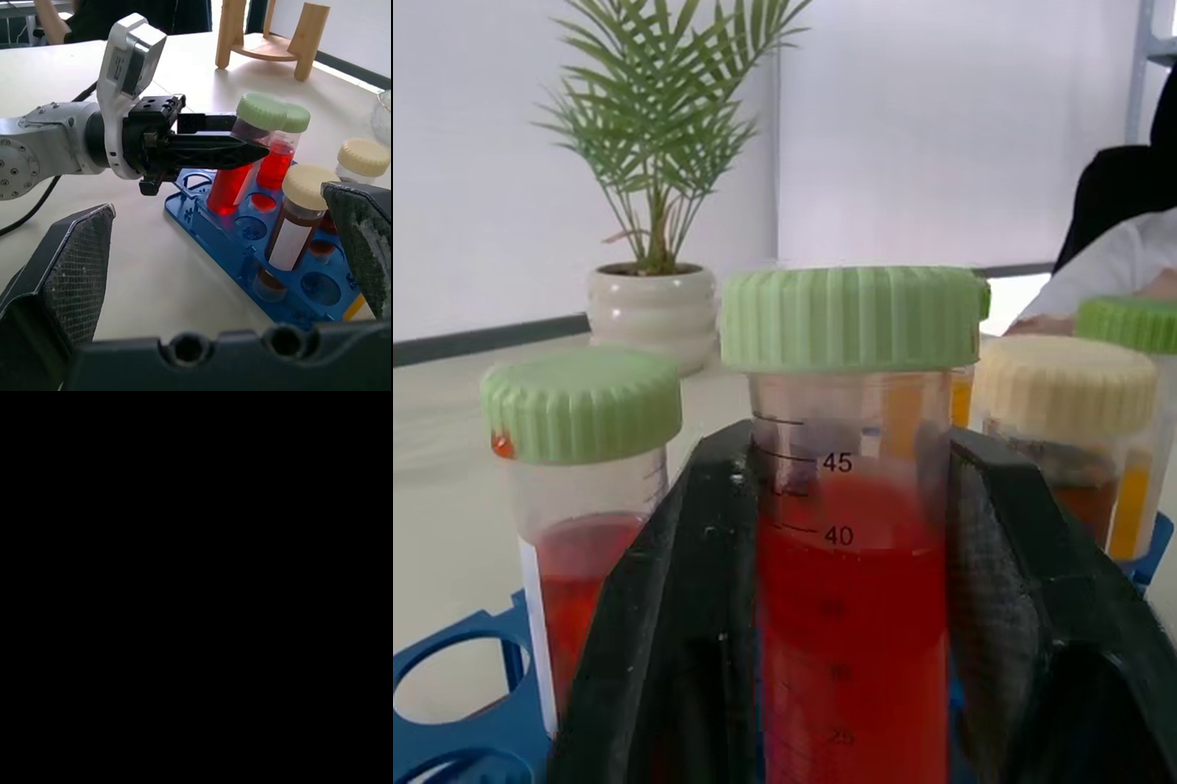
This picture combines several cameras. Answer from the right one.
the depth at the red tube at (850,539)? 8.2 cm
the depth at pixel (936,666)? 8.5 cm
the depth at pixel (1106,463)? 13.5 cm
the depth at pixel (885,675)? 8.4 cm
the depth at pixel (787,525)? 8.7 cm
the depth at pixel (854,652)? 8.4 cm
